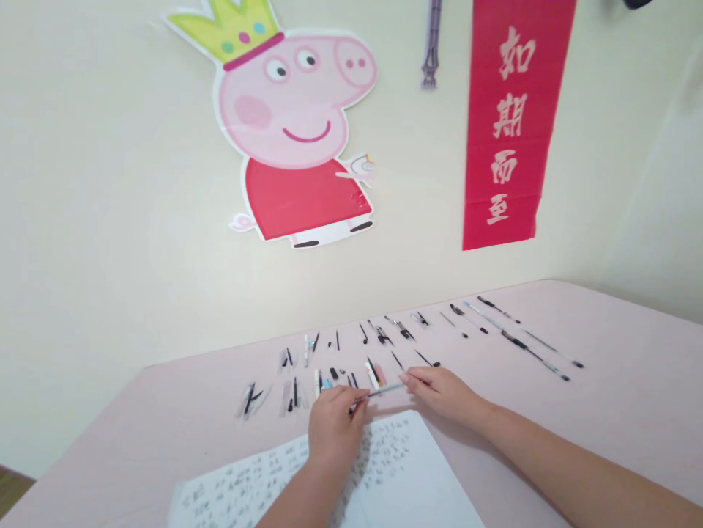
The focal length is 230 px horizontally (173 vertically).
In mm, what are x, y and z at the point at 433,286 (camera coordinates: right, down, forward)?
(235, 86, 649)

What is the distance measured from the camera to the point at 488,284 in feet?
2.25

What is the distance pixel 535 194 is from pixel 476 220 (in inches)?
6.64

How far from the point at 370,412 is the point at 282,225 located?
18.56 inches

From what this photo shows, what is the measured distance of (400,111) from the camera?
1.386 feet

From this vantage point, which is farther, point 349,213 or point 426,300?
point 426,300

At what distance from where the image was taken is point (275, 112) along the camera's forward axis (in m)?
0.38

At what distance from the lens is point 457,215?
55.2 centimetres

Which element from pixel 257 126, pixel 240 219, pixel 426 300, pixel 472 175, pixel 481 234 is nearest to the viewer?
pixel 257 126

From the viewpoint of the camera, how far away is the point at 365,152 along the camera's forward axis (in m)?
0.44

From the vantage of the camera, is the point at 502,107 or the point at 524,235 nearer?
the point at 502,107

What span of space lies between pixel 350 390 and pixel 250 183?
0.49 metres

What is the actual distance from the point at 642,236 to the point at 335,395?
977 millimetres

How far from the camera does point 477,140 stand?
477mm

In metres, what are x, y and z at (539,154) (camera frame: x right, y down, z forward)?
(0.420, -0.324, 0.514)

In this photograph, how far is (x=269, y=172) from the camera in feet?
1.38

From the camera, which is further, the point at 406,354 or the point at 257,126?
the point at 406,354

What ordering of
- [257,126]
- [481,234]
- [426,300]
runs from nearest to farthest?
[257,126] → [481,234] → [426,300]

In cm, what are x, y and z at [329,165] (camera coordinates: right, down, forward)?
(-4.0, -24.3, 43.4)

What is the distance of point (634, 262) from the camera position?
0.67m

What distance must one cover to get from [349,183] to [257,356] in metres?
0.57

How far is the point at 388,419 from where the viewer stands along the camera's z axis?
353 mm

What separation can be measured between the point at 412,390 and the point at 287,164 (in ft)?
1.74
